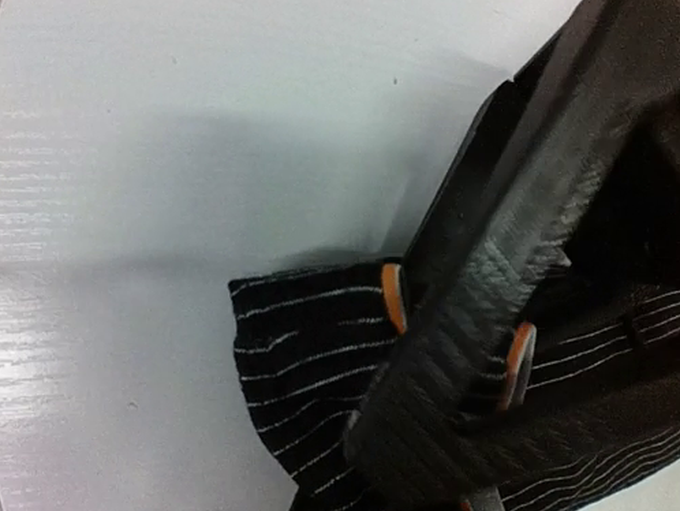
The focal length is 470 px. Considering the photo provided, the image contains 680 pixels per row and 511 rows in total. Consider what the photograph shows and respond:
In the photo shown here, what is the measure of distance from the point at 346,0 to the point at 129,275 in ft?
0.310

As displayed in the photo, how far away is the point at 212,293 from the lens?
98 mm

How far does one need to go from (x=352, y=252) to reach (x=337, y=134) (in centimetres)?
3.0

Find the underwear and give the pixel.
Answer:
(303, 350)

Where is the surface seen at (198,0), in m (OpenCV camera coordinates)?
(-0.035, -0.062, 0.100)

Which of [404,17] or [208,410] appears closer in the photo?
[208,410]

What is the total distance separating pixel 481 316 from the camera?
0.065 m

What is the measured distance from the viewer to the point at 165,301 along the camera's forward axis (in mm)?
93

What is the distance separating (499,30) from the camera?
15.3 cm

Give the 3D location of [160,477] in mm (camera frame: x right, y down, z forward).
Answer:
(-39, 47, 88)

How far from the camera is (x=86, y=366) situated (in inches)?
3.30

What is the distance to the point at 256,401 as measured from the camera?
9.8 cm

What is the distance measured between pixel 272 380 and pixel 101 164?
0.192 feet

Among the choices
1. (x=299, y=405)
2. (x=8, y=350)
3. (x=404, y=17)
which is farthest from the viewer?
(x=404, y=17)

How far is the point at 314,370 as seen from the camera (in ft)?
0.323

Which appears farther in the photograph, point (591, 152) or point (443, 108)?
point (443, 108)

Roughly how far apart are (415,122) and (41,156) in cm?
9.7

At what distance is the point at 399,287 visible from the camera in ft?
0.324
